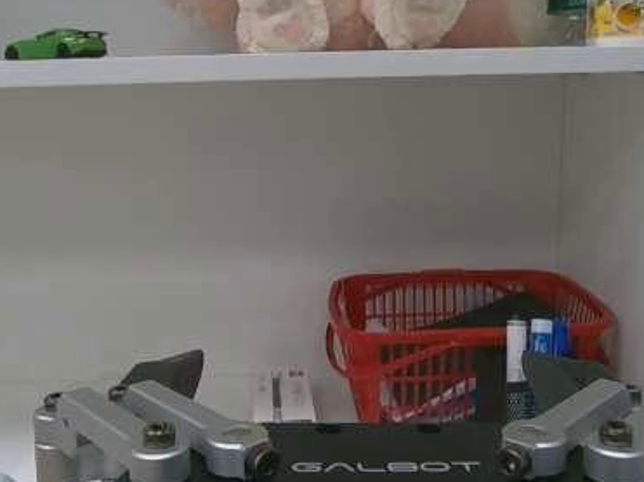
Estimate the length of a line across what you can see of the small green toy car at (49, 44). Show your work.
Physical size ≈ 7.8 cm
Edges: (7, 47), (104, 41)
Size in the image = √((104 - 7)² + (47 - 41)²) = 97 px
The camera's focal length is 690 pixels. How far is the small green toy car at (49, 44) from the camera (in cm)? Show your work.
Depth = focal length × physical size / size in the image = 690 × 7.8 / 97 = 55.5 cm
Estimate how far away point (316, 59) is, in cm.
47.2
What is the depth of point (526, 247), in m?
0.752
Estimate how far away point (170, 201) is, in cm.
73.1
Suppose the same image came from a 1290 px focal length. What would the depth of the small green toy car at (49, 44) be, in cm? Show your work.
Depth = focal length × physical size / size in the image = 1290 × 7.8 / 97 = 103.7 cm
